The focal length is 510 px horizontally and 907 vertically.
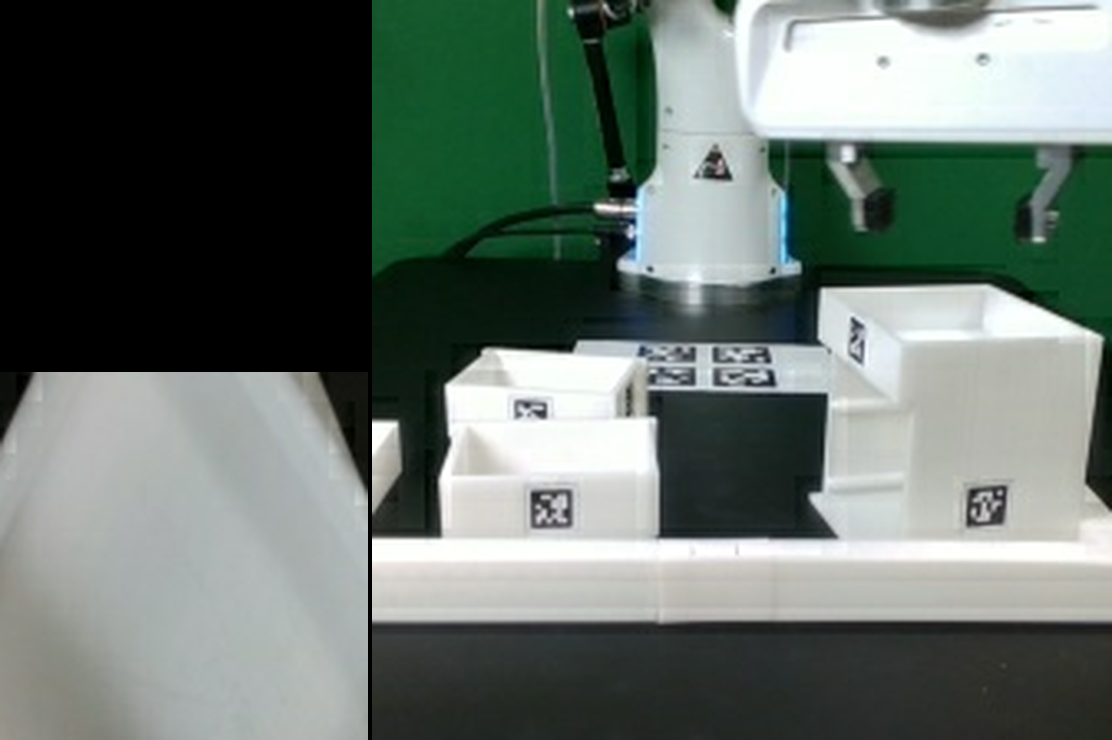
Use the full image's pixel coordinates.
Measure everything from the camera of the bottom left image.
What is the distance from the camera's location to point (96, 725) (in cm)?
18.7

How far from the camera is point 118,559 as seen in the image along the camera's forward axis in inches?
7.37

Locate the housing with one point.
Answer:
(184, 604)

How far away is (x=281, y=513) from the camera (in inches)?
7.44

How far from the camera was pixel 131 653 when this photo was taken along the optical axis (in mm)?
188

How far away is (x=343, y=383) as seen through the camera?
0.778 ft

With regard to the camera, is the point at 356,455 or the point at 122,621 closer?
the point at 122,621

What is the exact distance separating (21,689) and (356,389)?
163 millimetres

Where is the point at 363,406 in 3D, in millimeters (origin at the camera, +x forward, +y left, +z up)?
(238, -81, 38)

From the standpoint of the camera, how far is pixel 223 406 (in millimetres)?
187

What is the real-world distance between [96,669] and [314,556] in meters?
0.084

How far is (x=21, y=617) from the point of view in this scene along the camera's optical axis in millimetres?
181

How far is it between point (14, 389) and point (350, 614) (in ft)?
0.495

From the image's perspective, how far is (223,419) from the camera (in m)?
0.187

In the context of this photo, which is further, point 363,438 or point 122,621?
point 363,438

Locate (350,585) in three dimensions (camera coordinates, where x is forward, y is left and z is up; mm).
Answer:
(190, -61, -6)

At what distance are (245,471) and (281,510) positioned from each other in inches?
0.61

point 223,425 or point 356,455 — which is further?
point 356,455
